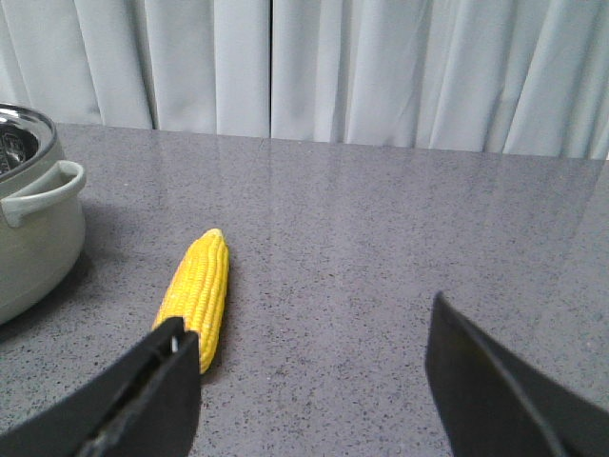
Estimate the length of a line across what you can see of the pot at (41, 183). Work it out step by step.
Real span ≈ 16.9 cm
Edge pixels: (42, 114), (42, 296)
Span in pixels = 296 - 114 = 182 px
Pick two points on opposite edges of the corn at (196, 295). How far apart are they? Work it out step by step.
Real span ≈ 4.7 cm
Edge pixels: (170, 285), (223, 306)
Span in pixels = √((223 - 170)² + (306 - 285)²) = 57 px
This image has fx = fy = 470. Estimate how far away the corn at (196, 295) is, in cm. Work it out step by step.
Depth = focal length × real span / span in pixels = 470 × 4.7 / 57 = 38.8 cm
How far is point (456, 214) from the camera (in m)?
0.603
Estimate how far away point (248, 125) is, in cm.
77.9
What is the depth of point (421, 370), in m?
0.382
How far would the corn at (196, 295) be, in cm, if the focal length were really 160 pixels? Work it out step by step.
Depth = focal length × real span / span in pixels = 160 × 4.7 / 57 = 13.2 cm
